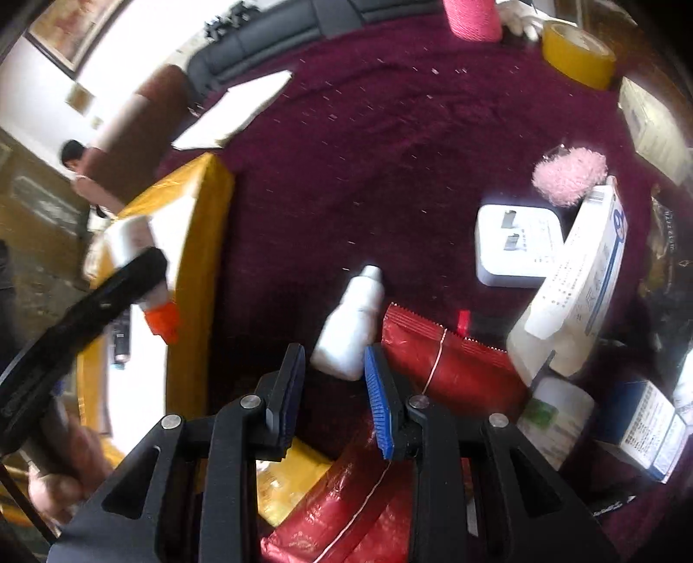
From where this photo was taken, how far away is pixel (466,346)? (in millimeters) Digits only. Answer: 99
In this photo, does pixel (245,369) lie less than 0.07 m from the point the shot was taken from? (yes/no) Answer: No.
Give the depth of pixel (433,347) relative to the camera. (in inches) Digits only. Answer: 3.9
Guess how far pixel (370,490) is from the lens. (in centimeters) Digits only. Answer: 8.0
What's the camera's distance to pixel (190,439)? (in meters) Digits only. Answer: 0.062
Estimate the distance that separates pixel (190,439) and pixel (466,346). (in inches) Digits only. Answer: 4.2
